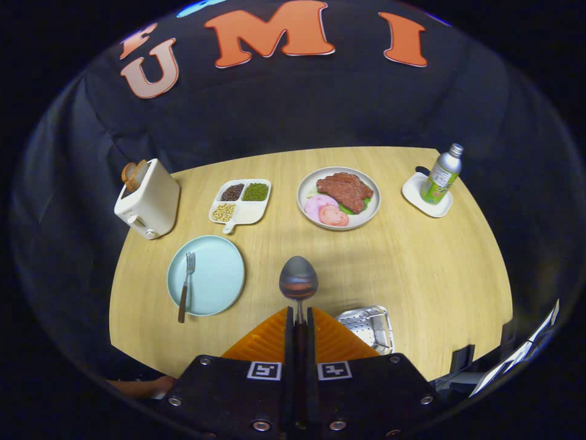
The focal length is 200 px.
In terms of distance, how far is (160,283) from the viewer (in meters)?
0.414

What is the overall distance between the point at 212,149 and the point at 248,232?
0.494 m

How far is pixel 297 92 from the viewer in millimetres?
480

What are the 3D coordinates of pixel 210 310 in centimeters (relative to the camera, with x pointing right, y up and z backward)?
(-17.4, -21.3, -35.0)

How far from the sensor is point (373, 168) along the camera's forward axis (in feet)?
1.792

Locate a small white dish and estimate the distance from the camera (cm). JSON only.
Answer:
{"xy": [414, 192], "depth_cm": 46.8}

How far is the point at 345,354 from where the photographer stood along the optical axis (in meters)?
0.072

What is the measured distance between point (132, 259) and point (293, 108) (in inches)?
29.36

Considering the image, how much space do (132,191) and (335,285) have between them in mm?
576

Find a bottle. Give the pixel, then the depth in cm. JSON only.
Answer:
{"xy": [442, 175], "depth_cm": 35.1}

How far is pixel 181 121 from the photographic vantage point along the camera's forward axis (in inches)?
22.60

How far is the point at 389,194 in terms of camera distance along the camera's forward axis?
1.574 feet

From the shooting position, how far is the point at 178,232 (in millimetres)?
509

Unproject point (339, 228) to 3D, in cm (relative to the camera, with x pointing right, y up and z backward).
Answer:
(9.8, -2.0, -41.6)

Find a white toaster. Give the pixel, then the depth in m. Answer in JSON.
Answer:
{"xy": [148, 200], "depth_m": 0.414}

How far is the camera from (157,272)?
17.18 inches

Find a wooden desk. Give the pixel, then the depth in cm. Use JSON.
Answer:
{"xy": [423, 269], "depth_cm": 34.5}

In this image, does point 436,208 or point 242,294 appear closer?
point 242,294

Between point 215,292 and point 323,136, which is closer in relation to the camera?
point 215,292

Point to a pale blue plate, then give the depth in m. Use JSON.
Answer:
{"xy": [206, 275], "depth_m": 0.408}

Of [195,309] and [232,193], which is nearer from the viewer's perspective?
[195,309]

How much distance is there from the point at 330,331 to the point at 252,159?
67.5cm
